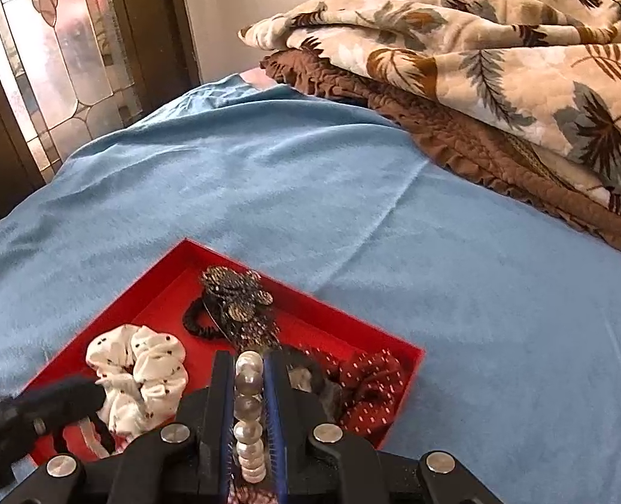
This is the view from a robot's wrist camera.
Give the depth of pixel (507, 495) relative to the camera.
around 20.3 cm
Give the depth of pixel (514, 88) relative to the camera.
around 38.6 cm
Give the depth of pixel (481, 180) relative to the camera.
around 48.4 cm
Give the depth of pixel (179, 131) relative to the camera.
around 54.6 cm
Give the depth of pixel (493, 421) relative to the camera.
around 24.9 cm
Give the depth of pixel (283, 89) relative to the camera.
around 59.8 cm
